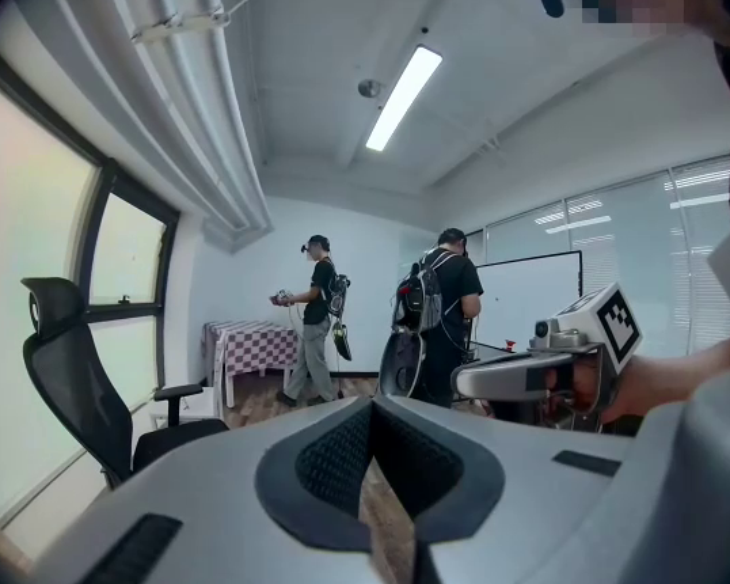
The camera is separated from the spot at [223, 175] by 1337 mm.
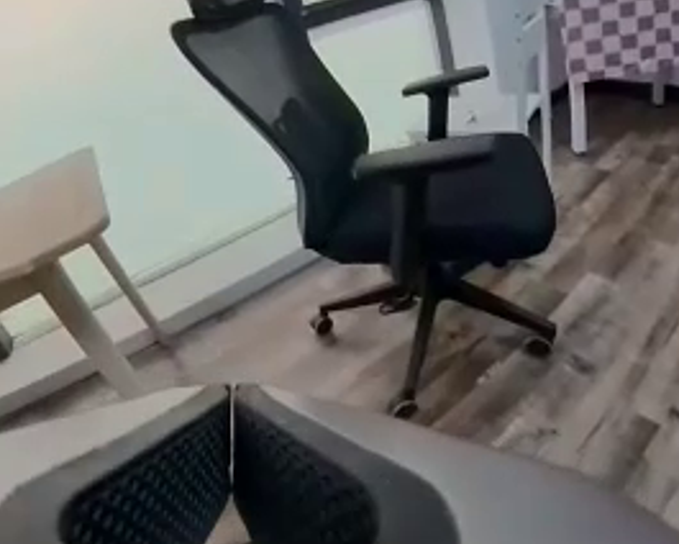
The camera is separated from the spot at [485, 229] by 732 mm.
